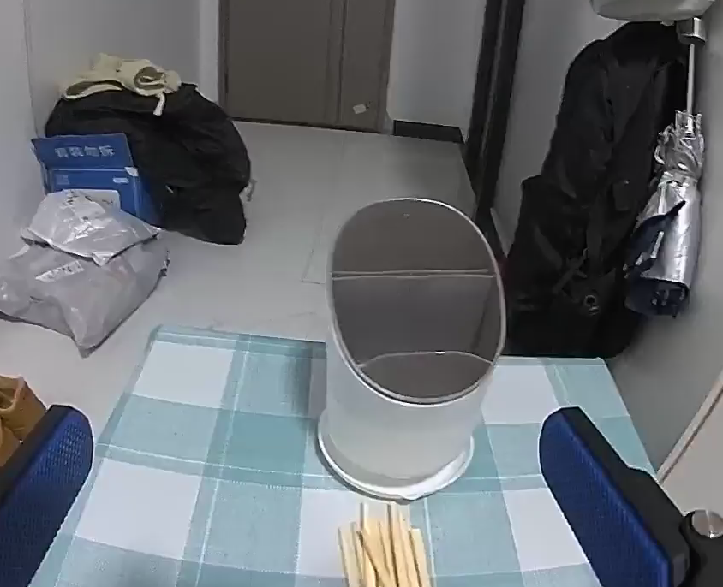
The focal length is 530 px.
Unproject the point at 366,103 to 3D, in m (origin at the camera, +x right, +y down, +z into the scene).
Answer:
(0.034, -0.947, 2.521)

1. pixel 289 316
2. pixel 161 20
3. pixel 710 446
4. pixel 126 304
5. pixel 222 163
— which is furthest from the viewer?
pixel 161 20

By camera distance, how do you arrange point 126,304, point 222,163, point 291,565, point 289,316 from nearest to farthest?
point 291,565 < point 126,304 < point 289,316 < point 222,163

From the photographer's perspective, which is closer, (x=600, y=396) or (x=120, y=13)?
(x=600, y=396)

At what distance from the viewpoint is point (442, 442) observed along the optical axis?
0.33m

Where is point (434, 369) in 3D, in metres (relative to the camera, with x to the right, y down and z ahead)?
(0.044, 0.046, 0.316)

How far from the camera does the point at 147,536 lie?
11.84 inches

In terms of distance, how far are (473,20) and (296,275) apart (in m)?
1.65

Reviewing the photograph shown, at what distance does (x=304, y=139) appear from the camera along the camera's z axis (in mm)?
2392

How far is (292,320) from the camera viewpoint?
1227 millimetres

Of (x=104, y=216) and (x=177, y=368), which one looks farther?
(x=104, y=216)

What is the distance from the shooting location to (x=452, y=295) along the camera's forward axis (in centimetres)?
34.3

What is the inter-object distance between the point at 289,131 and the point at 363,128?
1.245 feet

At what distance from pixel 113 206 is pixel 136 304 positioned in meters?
0.28

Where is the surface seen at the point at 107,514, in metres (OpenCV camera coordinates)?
(-0.168, 0.153, 0.306)

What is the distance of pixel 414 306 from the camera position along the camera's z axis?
34.3 centimetres

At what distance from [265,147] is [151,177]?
1046 mm

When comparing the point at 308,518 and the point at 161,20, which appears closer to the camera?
the point at 308,518

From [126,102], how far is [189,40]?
1.20 meters

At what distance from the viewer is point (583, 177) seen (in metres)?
0.54

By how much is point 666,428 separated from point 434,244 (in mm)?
417

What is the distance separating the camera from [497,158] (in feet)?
3.63

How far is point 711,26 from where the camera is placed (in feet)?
1.50
